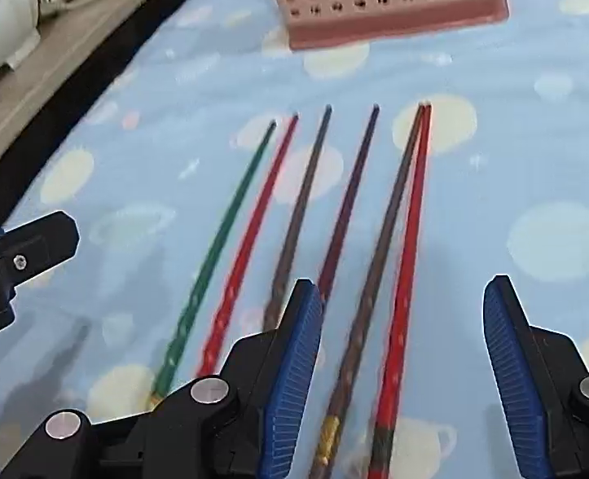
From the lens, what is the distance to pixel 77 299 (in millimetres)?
316

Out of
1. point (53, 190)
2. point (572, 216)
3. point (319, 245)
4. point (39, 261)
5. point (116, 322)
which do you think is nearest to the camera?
point (39, 261)

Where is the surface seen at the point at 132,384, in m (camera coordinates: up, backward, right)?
(-0.079, -0.258, -0.090)

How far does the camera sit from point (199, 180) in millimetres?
341

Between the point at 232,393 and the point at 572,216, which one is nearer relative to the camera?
the point at 232,393

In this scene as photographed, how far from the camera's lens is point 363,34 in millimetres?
375

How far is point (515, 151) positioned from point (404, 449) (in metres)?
0.168

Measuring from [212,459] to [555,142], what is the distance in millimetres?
248

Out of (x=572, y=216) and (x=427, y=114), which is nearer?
(x=572, y=216)

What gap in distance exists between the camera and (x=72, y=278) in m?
0.331

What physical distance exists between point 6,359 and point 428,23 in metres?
0.400

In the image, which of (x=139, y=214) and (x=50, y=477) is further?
(x=139, y=214)

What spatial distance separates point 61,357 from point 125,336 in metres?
0.053

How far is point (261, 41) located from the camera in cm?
44.1

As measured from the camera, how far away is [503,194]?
9.51 inches

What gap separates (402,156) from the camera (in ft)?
0.928

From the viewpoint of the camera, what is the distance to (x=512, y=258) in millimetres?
218

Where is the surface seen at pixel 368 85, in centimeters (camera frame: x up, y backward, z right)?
(10.6, -33.7, 5.0)

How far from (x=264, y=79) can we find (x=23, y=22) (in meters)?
0.325

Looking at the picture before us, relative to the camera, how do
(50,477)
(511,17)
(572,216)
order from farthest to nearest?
(511,17)
(572,216)
(50,477)

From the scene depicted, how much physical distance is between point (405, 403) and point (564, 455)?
0.455ft

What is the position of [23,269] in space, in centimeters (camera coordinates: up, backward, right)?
(-1.3, -16.0, -9.6)

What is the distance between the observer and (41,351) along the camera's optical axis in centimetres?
30.0
